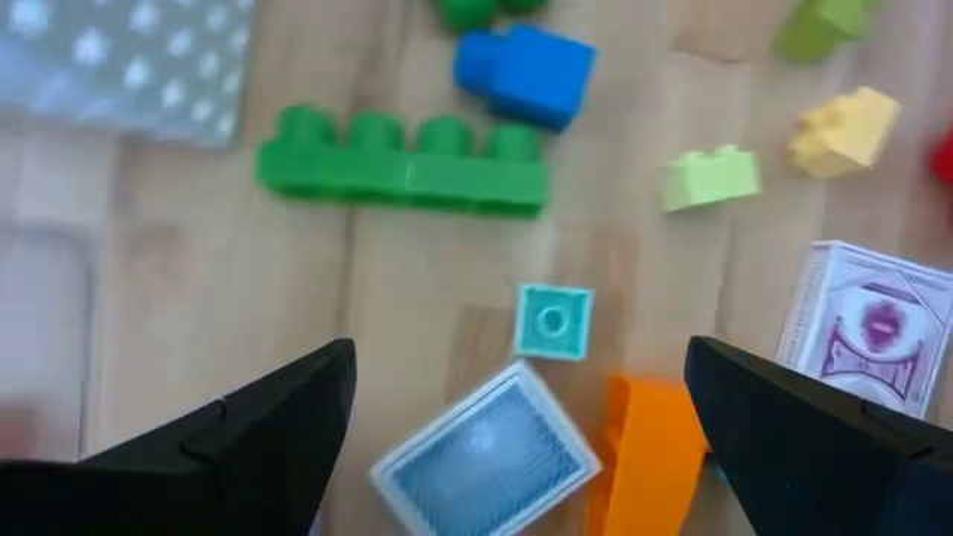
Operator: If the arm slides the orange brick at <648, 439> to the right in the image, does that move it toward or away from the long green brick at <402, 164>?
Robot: away from
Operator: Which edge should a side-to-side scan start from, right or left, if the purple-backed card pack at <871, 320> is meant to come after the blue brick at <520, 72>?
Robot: left
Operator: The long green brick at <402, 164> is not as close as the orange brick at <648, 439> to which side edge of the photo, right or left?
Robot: right
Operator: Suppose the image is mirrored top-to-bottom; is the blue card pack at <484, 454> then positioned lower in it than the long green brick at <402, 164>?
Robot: no
